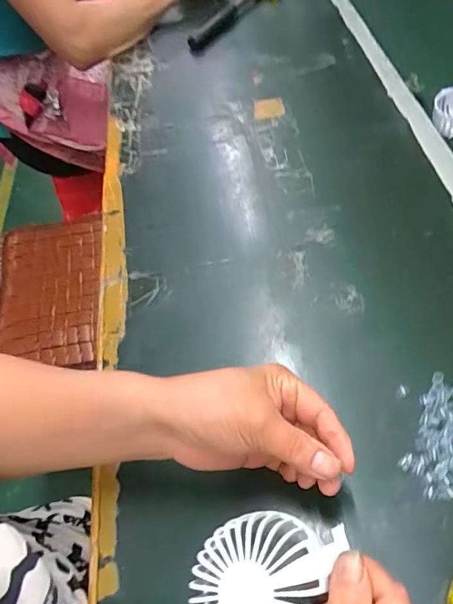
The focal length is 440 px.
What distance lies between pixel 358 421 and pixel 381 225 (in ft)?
0.782

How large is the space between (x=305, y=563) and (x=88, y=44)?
0.855 meters

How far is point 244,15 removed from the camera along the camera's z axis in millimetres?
896

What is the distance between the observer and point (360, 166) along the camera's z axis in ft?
1.852

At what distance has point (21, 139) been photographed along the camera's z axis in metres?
0.996

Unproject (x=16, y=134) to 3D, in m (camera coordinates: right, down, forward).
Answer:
(-0.389, -0.311, 0.990)

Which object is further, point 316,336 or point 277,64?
point 277,64

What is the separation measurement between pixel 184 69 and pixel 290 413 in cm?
68.8

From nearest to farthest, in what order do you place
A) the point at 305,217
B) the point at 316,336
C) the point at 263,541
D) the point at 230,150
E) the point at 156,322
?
the point at 263,541
the point at 316,336
the point at 156,322
the point at 305,217
the point at 230,150

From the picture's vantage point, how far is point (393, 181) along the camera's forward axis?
1.738 ft

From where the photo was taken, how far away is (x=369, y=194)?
0.522m

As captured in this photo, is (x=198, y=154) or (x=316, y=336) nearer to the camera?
(x=316, y=336)

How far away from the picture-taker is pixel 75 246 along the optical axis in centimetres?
82.1

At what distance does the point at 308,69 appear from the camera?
0.736 m

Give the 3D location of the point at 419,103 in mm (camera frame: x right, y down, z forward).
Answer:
(290, -289, 656)

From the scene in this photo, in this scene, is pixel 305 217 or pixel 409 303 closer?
pixel 409 303

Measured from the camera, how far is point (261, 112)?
674 millimetres

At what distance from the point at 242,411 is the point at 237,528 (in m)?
0.072

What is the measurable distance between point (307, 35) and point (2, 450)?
0.788 m

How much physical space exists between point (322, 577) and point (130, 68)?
80.1 cm

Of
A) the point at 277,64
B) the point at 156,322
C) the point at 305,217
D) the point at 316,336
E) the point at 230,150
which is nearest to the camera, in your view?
the point at 316,336

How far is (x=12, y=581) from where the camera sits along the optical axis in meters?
0.255

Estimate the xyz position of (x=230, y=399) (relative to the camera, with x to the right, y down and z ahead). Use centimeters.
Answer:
(0.4, 6.0, 26.3)
